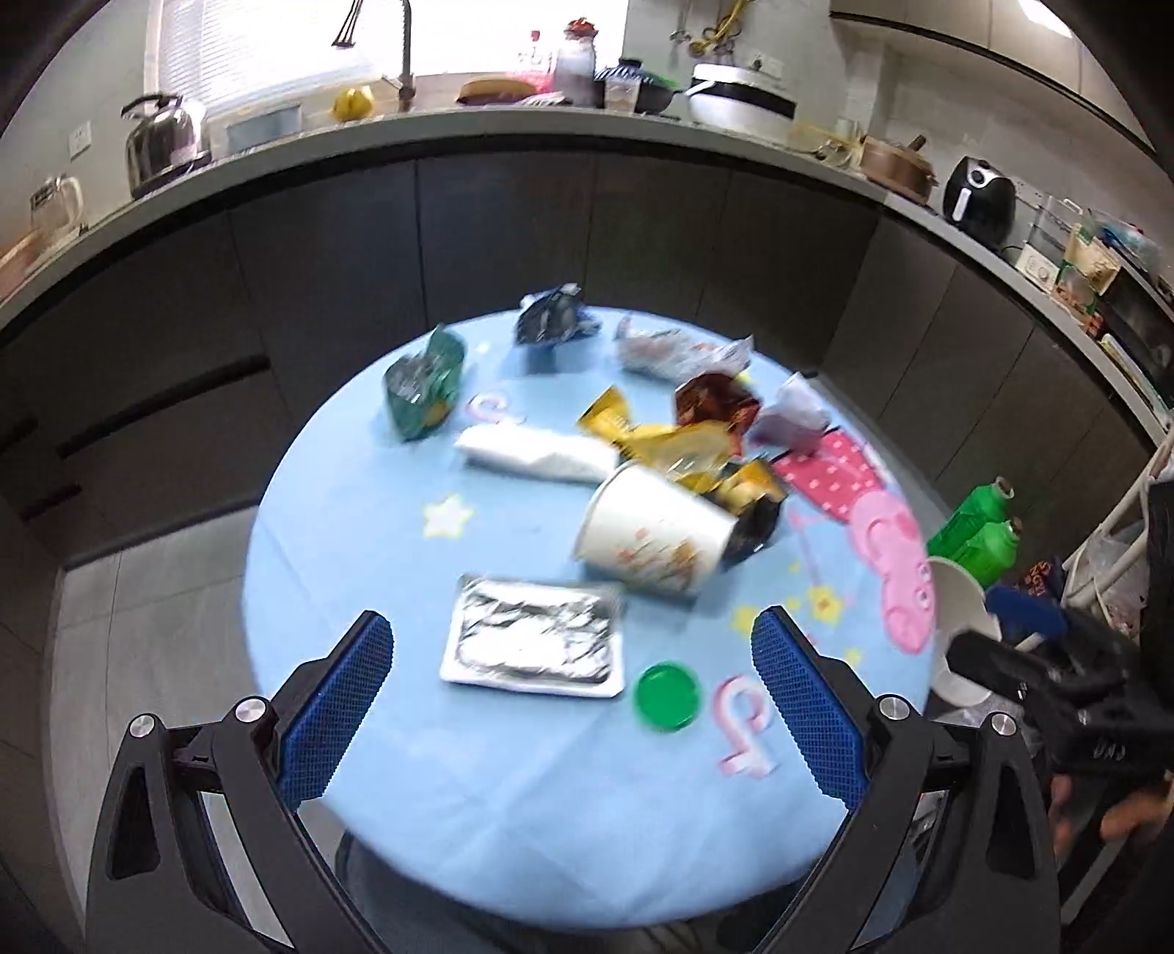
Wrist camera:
Could you tell me the width of the paper cup seen at column 646, row 531? Tell me briefly.
Answer: I'd estimate 8.2 cm.
What is the depth value of the paper cup seen at column 646, row 531? Tell me briefly.
Answer: That's 25.2 cm.
